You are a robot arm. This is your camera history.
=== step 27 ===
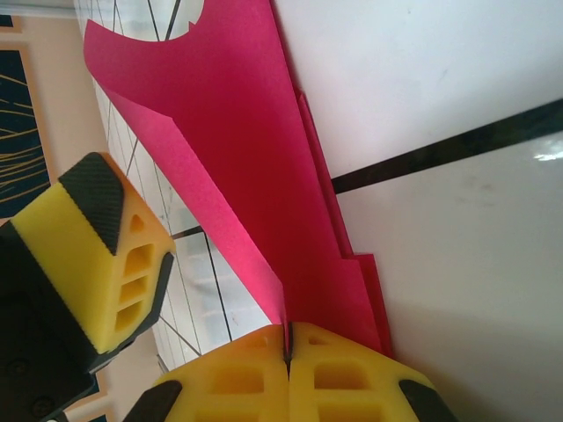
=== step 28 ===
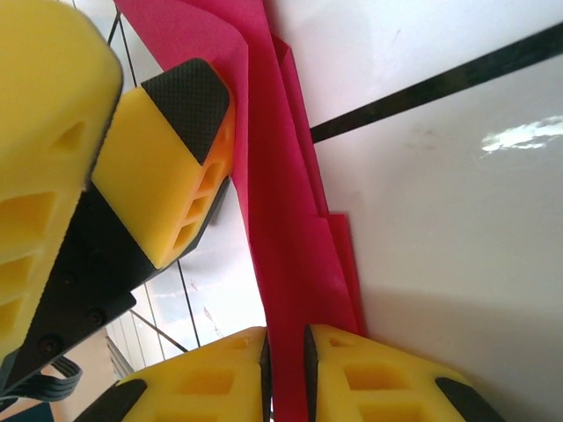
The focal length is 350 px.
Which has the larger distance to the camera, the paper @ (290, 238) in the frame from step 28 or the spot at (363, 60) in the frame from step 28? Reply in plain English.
The paper @ (290, 238) in the frame from step 28 sits farther back.

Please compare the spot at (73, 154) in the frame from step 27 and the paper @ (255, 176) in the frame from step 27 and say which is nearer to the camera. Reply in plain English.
The paper @ (255, 176) in the frame from step 27 is nearer the lens.

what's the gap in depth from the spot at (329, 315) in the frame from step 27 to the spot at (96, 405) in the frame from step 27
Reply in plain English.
Around 0.545m, I think.

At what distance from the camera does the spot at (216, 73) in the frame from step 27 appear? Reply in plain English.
Estimated at 0.101m.

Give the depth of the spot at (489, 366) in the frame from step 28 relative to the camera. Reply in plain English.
0.063m from the camera.

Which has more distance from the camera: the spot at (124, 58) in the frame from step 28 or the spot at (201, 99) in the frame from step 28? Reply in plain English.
The more distant is the spot at (124, 58) in the frame from step 28.

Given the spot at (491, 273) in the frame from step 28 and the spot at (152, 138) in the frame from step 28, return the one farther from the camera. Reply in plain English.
Farther: the spot at (152, 138) in the frame from step 28

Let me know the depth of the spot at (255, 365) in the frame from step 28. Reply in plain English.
Looks like 0.069m.

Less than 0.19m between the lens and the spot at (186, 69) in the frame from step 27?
Yes

